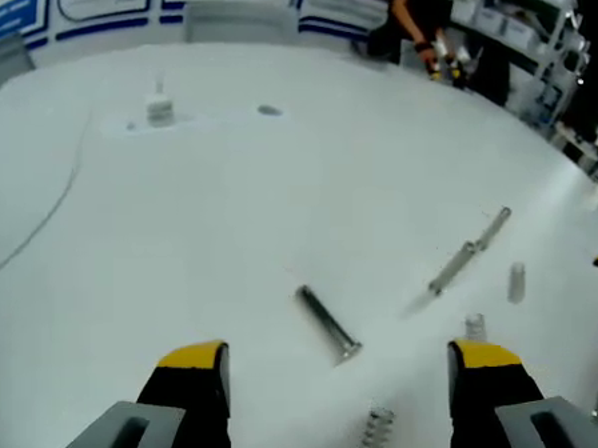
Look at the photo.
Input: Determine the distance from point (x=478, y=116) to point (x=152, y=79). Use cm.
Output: 100.8 centimetres
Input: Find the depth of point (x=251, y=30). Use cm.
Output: 80.3 centimetres
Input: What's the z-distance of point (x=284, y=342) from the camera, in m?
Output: 0.175 metres
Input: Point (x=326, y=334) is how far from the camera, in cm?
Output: 18.4 centimetres
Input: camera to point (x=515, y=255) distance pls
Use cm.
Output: 28.5 centimetres
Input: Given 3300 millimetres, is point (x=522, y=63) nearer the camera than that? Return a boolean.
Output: true
